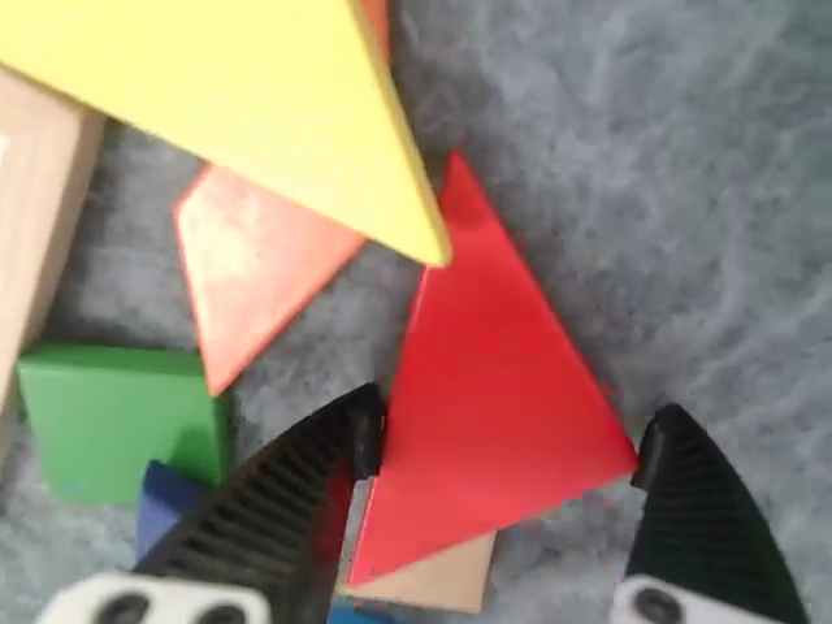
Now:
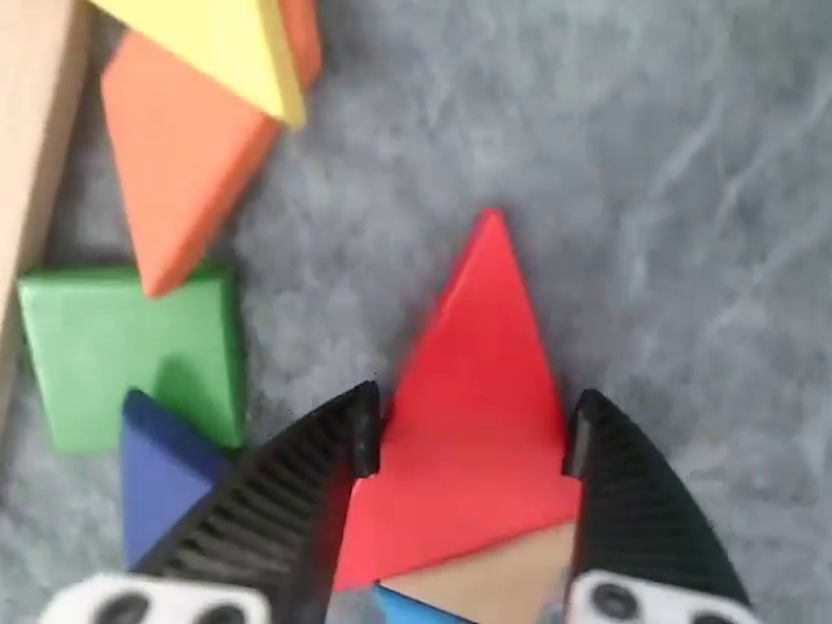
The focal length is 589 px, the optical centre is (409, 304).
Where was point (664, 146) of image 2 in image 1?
[666, 311]
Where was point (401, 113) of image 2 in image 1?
hidden
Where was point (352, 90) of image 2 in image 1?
hidden
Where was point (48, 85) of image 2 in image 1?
[55, 201]
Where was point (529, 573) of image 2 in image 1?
out of view
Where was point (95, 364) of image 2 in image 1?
[90, 439]
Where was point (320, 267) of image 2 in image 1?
[314, 369]
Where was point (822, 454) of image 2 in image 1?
hidden
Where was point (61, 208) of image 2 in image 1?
[64, 286]
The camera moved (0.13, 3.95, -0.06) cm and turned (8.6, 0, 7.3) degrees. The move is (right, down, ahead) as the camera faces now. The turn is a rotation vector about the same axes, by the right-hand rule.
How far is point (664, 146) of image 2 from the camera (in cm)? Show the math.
Same point in image 1: (666, 311)
Lens distortion: small
Without the rotation = (666, 311) rotated by (-8.6, 0, -7.3) degrees = (673, 367)
Parallax in y = 367 − 146 = 221 px
Pixels from centre = 367 − 304 = 63 px
Depth = (focal length × move down − pixels from centre × move ahead) ÷ parallax = (589 × 3.95 − 63 × (-0.06)) ÷ 221 = (2326.55 − (-3.78)) ÷ 221 = 2330.33 ÷ 221 = 10.5 cm
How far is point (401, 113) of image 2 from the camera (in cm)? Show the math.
Same point in image 1: hidden, so can't triangulate
Depth by eye ≈ 10.4 cm
